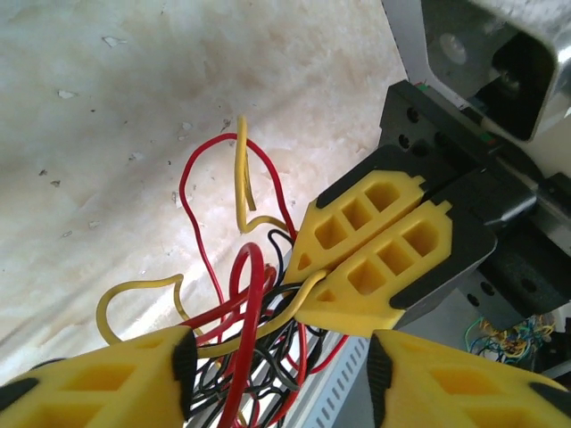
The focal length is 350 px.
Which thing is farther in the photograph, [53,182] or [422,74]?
[422,74]

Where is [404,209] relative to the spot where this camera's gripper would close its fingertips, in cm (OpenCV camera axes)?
(4.3, -3.7, 3.0)

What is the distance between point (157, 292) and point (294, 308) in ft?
0.492

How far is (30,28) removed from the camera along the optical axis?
20.2cm

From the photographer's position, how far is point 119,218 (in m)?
0.228

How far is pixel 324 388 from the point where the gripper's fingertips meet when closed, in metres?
0.297

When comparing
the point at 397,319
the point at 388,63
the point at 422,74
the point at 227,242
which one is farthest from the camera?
the point at 422,74

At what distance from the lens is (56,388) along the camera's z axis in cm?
6.2

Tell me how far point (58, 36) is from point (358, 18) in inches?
15.15

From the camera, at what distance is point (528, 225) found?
0.424 feet

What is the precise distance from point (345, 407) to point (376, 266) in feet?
1.055

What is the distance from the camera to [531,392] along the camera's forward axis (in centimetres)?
6.1

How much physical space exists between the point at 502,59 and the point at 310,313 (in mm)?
93

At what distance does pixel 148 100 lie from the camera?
24.9 cm

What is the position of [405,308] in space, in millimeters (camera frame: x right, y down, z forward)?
(40, 29, 112)

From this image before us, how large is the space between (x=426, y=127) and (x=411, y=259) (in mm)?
55

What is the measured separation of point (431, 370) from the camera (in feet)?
0.230

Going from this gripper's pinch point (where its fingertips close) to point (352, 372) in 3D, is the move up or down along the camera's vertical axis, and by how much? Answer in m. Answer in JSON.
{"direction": "down", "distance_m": 0.139}

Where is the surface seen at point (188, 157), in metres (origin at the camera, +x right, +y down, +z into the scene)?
(-0.069, -0.045, 0.268)

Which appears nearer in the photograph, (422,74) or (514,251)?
(514,251)

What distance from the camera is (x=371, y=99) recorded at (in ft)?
1.550

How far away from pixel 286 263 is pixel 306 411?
5.64 inches

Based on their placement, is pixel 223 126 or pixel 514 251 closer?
pixel 514 251

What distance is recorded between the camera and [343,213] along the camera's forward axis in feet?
0.439

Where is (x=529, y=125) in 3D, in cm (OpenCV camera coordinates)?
(6.7, -2.5, 9.3)

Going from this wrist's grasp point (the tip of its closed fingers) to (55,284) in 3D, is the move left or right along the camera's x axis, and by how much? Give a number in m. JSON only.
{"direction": "left", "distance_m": 0.129}

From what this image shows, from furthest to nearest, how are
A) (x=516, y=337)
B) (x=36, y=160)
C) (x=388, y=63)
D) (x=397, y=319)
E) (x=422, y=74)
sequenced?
(x=422, y=74), (x=388, y=63), (x=516, y=337), (x=36, y=160), (x=397, y=319)
